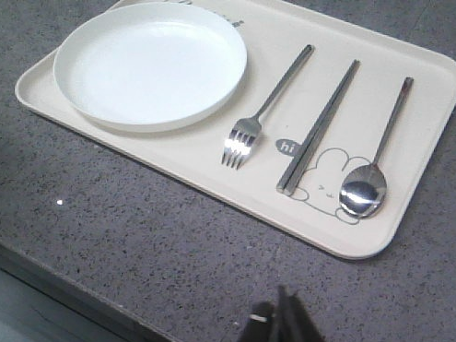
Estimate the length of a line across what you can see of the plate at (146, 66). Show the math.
Actual span ≈ 18.3 cm
Opposite edges: (53, 67), (245, 67)
Span in pixels = 245 − 53 = 192 px
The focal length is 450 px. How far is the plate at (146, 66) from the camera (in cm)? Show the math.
Distance = focal length × actual span ÷ span in pixels = 450 × 18.3 ÷ 192 = 42.9 cm
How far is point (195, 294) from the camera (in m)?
0.331
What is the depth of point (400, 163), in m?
0.403
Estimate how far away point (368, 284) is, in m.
0.339
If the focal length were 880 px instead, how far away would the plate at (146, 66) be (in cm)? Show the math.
Distance = focal length × actual span ÷ span in pixels = 880 × 18.3 ÷ 192 = 83.9 cm
